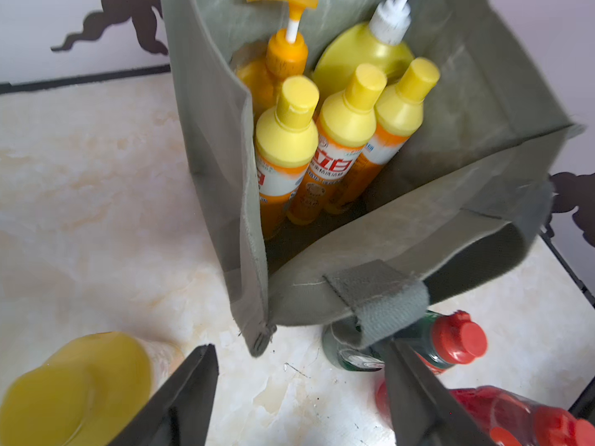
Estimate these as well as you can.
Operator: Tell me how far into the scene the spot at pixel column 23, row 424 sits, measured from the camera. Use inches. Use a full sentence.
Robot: The spot at pixel column 23, row 424 lies at roughly 4.0 in from the camera.
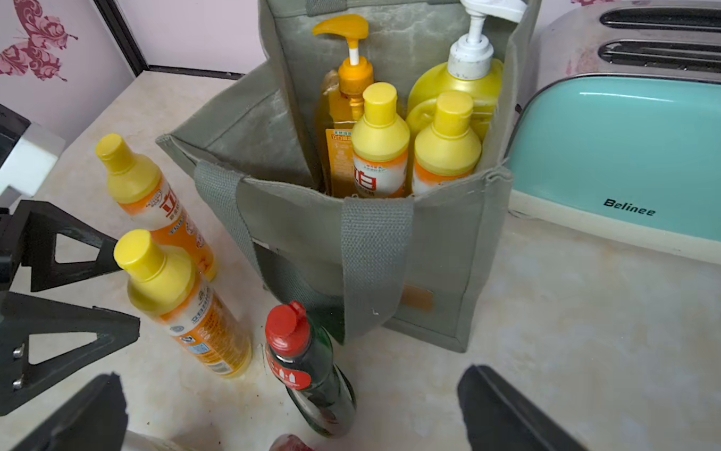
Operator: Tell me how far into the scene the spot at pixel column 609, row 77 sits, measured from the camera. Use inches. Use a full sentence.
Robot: The spot at pixel column 609, row 77 lies at roughly 14.8 in from the camera.
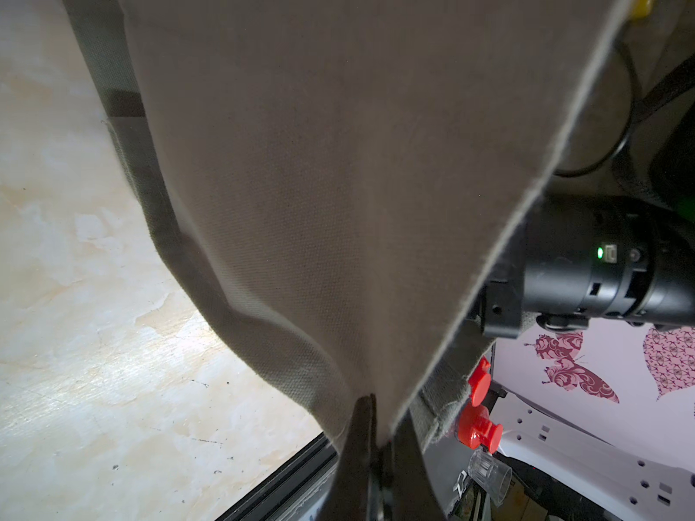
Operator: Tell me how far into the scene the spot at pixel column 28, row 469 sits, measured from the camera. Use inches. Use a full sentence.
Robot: The spot at pixel column 28, row 469 lies at roughly 8.7 in from the camera.
